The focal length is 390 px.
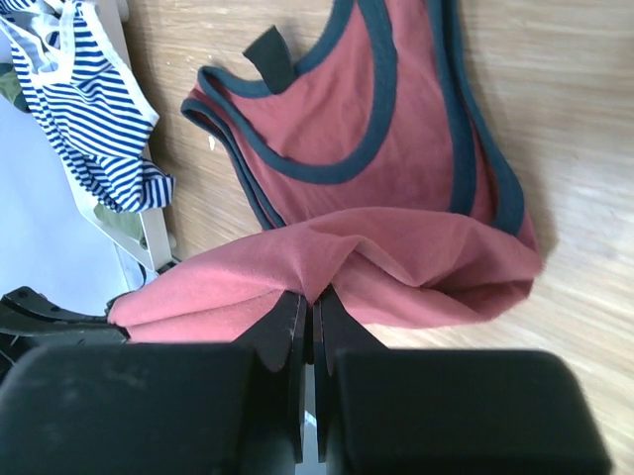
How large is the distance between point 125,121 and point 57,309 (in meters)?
0.225

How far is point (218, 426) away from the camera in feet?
0.102

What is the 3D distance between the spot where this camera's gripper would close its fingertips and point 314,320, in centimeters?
4.9

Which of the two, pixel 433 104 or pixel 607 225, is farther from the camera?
pixel 433 104

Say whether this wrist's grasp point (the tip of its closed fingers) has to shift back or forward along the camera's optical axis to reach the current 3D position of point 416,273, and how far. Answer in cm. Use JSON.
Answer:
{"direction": "forward", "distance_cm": 2.8}

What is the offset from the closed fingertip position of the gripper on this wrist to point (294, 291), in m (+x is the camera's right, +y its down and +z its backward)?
(-0.005, 0.000, 0.024)

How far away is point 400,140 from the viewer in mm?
263

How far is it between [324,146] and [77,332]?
0.240 metres

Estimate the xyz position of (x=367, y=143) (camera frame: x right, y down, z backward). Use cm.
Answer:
(3.5, -6.7, -28.0)

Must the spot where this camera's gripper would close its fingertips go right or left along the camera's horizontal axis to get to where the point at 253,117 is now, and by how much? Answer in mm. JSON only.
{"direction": "left", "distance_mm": 56}

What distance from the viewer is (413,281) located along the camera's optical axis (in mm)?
174

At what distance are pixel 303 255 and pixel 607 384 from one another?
0.732 feet

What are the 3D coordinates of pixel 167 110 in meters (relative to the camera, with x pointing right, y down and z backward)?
(-0.179, -0.151, -0.458)

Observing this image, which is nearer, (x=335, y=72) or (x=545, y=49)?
(x=545, y=49)

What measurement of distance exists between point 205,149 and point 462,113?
301 millimetres

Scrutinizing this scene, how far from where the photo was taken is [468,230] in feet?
0.647

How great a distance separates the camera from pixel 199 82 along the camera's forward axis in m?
0.374

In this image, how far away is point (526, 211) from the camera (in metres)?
0.222

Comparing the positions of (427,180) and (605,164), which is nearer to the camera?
(605,164)

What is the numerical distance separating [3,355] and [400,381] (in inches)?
14.59

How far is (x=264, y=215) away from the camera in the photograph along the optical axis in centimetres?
39.1

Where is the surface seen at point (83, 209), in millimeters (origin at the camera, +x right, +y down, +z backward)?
(-437, -52, -716)

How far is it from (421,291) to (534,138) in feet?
0.353

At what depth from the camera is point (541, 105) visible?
0.658ft

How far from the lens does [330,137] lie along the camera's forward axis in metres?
0.303

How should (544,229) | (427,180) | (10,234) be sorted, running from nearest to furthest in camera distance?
1. (544,229)
2. (427,180)
3. (10,234)

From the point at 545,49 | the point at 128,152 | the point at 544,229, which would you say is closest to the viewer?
the point at 545,49
